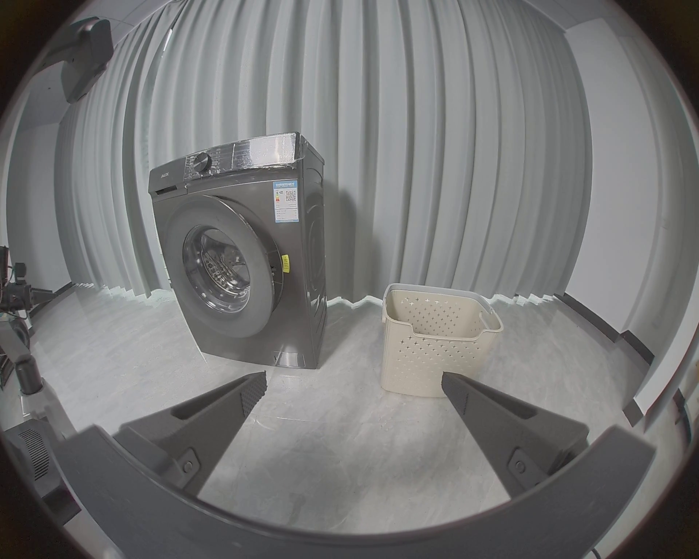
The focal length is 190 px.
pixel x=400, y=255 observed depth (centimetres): 114.5
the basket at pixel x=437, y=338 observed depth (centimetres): 50.6
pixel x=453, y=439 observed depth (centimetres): 45.7
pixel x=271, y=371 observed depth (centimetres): 73.2
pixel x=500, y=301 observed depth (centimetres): 127.3
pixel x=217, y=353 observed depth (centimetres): 74.0
